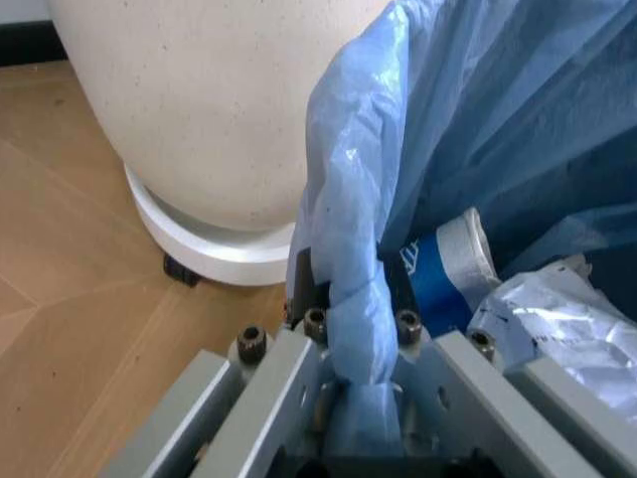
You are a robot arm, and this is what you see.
Give me the range from the camera to the point at <257, 288>. -> The depth is 50.6 cm.
Looking at this photo, is the point at <37, 29> farther from the camera than the point at <619, 132>? -> yep
how far is the point at <257, 288> from the point at <549, 306> in real life -> It comes to 41.3 cm.
